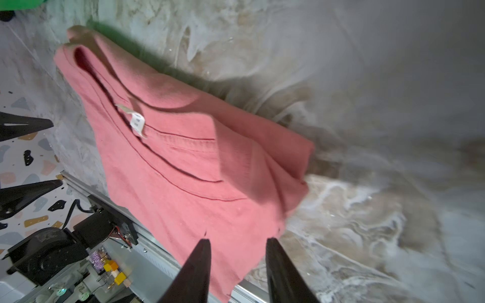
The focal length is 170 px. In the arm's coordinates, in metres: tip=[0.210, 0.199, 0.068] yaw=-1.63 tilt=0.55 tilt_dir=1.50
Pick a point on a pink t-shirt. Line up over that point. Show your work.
Pink t-shirt: at (183, 170)
Where the gripper would land: (276, 190)
Offset right in the image ≈ -0.080 m
Offset up in the image ≈ 0.003 m
Image right, in the arm's axes = (cos(yaw), sin(yaw)) = (cos(-1.63), sin(-1.63)) = (-0.059, -0.998)
Image up, in the arm's axes = (-sin(yaw), cos(yaw)) = (0.998, -0.059)
Move = offset right * image right + offset up * image up = -0.080 * (-0.059, -0.998) + 0.003 * (0.998, -0.059) = (0.008, 0.080) m
Target = tip + move = (0.210, 0.199) + (0.008, 0.080) = (0.218, 0.279) m
Length of the move = sqrt(0.008^2 + 0.080^2) = 0.080 m
Lined up to begin with (within 0.02 m)? 0.080 >= 0.02, so no
